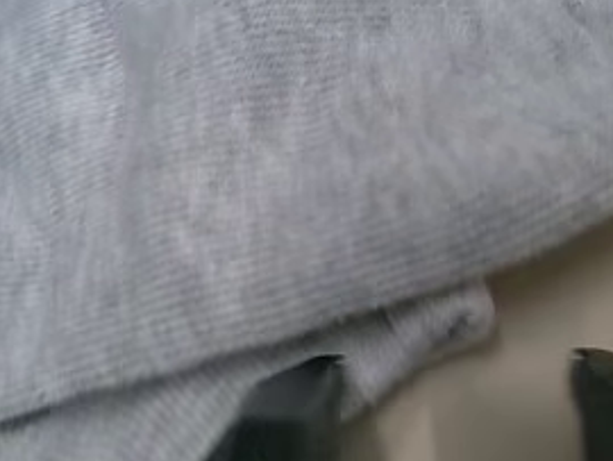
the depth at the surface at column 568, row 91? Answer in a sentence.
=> Its depth is about 8.7 cm.
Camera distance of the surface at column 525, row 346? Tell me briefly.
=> 9.7 cm, roughly.
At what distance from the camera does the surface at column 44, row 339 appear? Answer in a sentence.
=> I'd say 11.2 cm.
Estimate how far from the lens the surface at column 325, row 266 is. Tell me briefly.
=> Somewhere near 9.5 cm.
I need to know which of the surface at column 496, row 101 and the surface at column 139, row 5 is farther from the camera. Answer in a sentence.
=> The surface at column 139, row 5 lies farther out.
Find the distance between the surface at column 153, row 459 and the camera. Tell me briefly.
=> Close to 10.5 cm.
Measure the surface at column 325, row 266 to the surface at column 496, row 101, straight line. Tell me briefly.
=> Estimated: 2.5 cm.
